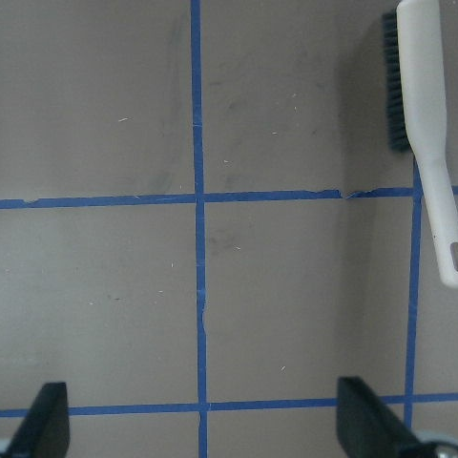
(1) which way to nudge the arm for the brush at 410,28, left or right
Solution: right
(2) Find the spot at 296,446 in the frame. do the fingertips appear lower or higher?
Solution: Higher
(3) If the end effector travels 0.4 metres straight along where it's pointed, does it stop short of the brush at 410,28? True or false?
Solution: False
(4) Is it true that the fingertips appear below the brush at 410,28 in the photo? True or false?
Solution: True
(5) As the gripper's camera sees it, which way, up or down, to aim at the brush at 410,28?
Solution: up
